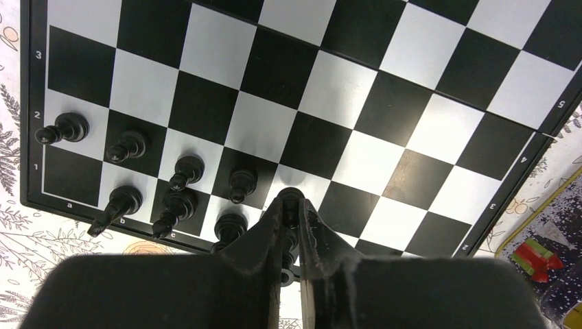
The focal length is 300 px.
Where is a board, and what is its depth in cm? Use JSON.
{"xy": [388, 103], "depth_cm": 15.4}
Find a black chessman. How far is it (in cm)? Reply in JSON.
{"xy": [69, 129], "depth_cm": 15.0}
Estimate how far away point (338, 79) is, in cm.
15.0
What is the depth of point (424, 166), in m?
0.17
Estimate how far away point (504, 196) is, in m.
0.18
